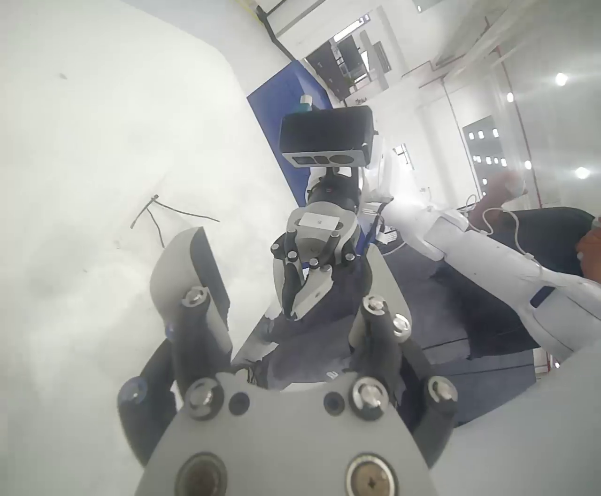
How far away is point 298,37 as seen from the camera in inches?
156.87

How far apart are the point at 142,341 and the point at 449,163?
639.8 cm

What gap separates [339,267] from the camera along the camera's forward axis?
210 millimetres

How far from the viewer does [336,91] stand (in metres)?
5.248

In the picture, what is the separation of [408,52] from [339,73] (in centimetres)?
151.1

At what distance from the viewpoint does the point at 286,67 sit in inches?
25.45

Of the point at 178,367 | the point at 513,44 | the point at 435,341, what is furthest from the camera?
the point at 513,44

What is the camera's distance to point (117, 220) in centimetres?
25.0

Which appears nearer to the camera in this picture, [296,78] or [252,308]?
[252,308]

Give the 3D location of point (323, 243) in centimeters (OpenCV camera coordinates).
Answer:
(3.1, -0.6, 21.8)

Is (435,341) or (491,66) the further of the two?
(491,66)

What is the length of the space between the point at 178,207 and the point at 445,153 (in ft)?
20.703

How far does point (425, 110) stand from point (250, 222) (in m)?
6.332

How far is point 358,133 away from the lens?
0.483 ft

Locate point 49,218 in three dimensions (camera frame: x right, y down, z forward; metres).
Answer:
(-0.228, -0.029, 0.197)

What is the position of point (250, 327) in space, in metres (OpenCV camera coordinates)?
(-0.068, 0.132, 0.376)

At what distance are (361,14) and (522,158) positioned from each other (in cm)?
424.4

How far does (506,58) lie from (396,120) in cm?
230.1

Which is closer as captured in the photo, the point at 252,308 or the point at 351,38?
the point at 252,308

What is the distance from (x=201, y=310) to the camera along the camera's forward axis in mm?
80

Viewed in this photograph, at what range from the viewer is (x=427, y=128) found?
5042 mm

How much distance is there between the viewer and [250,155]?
21.74 inches

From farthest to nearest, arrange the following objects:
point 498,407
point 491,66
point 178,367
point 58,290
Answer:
point 491,66, point 498,407, point 58,290, point 178,367
